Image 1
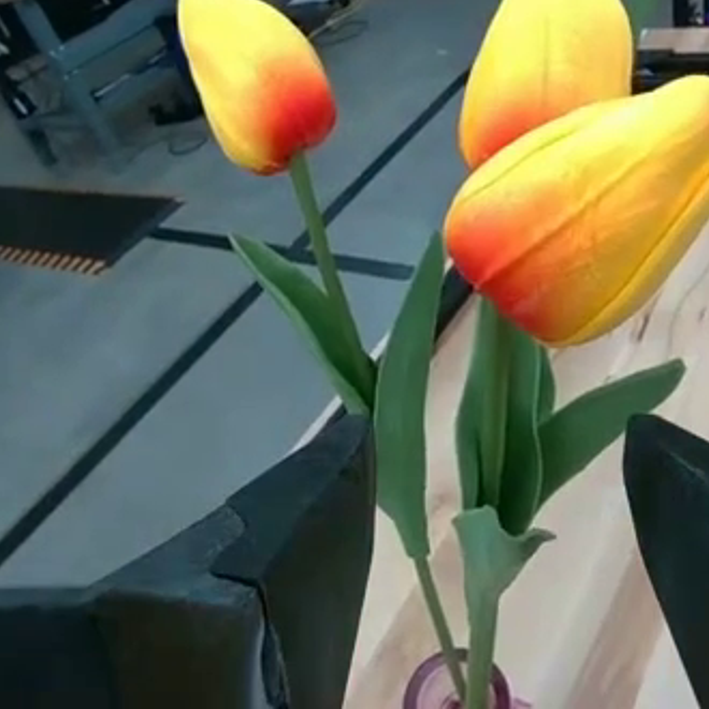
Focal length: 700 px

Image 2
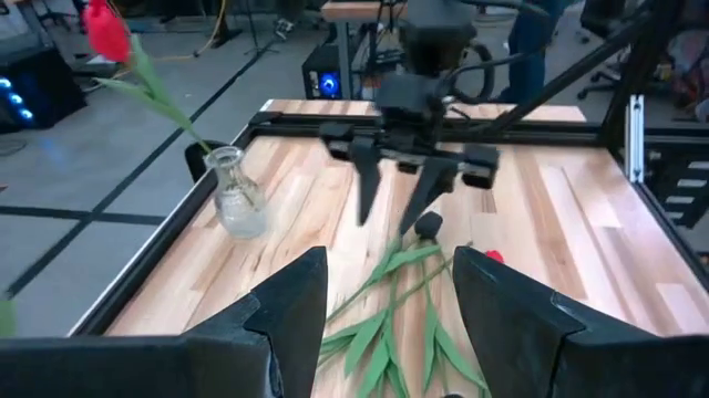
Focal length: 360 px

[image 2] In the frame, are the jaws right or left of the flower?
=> right
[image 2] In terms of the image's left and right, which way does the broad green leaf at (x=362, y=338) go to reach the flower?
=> left
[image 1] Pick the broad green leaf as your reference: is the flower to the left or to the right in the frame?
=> left
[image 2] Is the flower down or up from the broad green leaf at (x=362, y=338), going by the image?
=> up
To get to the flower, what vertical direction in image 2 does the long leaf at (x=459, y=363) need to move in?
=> up
